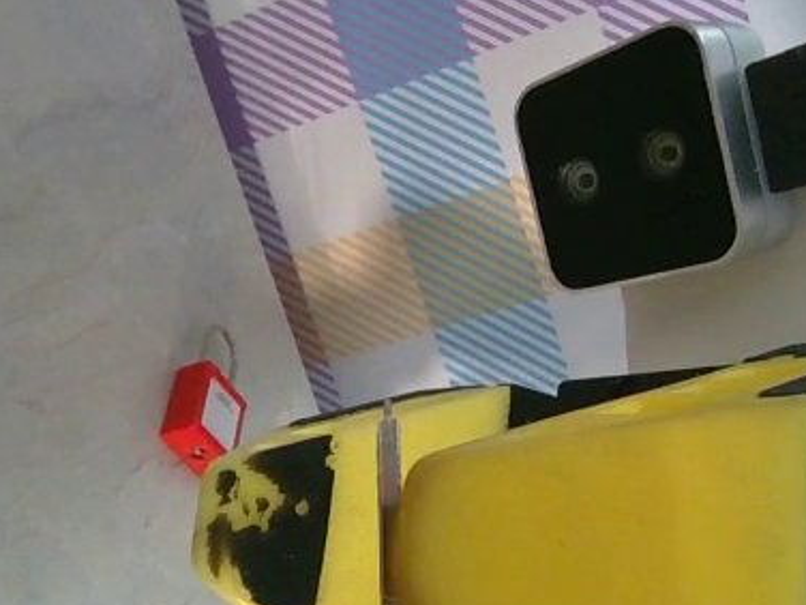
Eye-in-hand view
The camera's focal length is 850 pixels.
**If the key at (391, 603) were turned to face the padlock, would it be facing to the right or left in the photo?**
Left.

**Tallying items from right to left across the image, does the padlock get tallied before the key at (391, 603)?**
No.

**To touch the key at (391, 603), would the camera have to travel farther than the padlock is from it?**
No.

